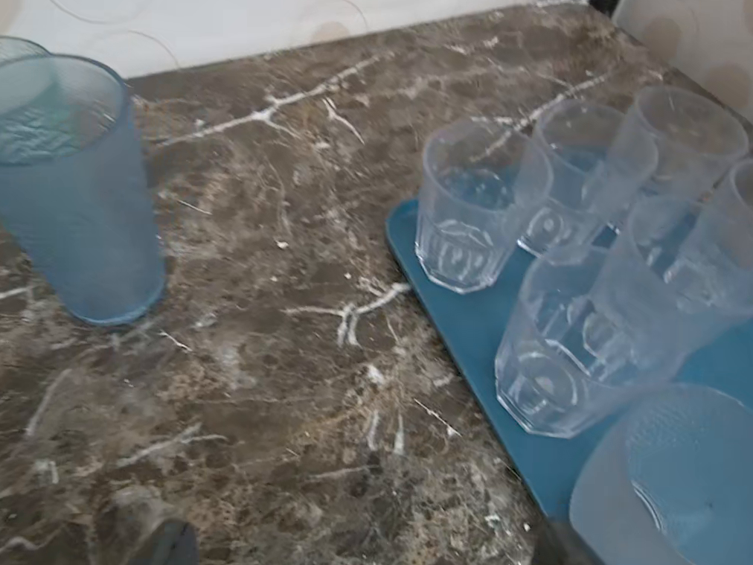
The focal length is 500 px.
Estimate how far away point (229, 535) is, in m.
0.270
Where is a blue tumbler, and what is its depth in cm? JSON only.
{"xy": [36, 124], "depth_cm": 28.8}
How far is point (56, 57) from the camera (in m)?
0.269
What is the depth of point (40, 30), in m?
0.447
